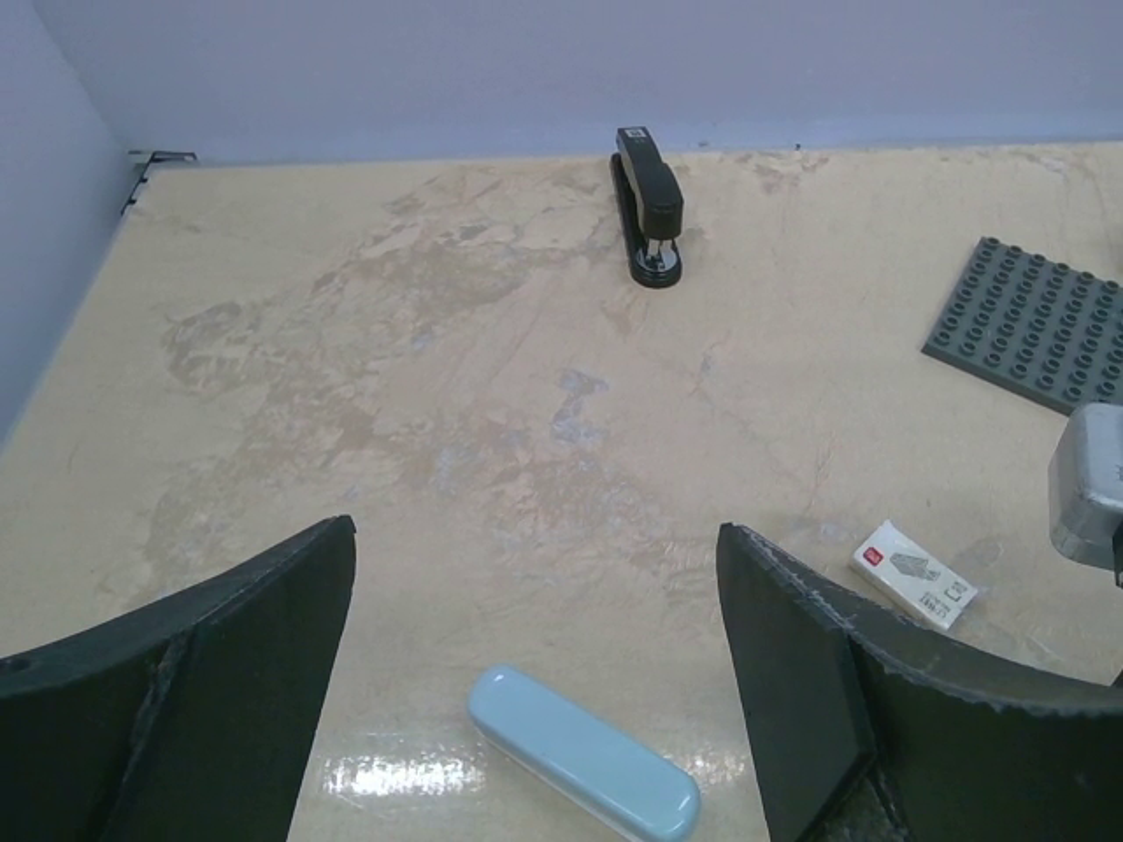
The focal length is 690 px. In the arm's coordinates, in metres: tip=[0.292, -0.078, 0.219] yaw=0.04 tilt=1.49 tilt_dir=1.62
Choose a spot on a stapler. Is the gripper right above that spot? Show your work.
Stapler: at (650, 197)
Where the gripper would land: (562, 726)
Error right in the picture ~ 0.056 m
Error up in the picture ~ 0.320 m
Picture right, in the arm's axes = (cos(yaw), sin(yaw)) = (cos(0.04), sin(0.04)) = (0.999, 0.040)
Picture up, in the arm's axes = (-sin(yaw), cos(yaw)) = (-0.040, 0.999)
Move = error right * picture right + error up * picture up = 0.056 * (0.999, 0.040) + 0.320 * (-0.040, 0.999) = (0.043, 0.322) m
New position = tip + move = (0.292, -0.078) + (0.043, 0.322) = (0.335, 0.244) m
Distance to move = sqrt(0.043**2 + 0.322**2) = 0.325 m
Lined up (within 0.02 m)? 0.325 >= 0.02, so no
